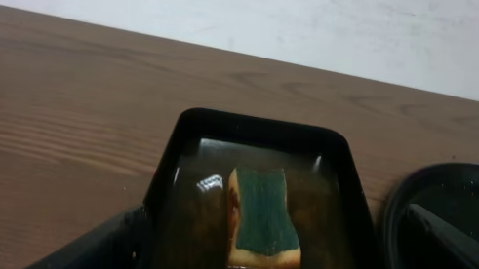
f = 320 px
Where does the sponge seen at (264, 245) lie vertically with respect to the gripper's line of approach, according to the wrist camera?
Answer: 12.5 cm down
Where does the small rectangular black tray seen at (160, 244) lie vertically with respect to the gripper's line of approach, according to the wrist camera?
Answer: 13.6 cm down
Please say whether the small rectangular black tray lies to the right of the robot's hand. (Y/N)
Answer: N
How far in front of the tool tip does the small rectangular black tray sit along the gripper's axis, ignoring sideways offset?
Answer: 10.7 cm
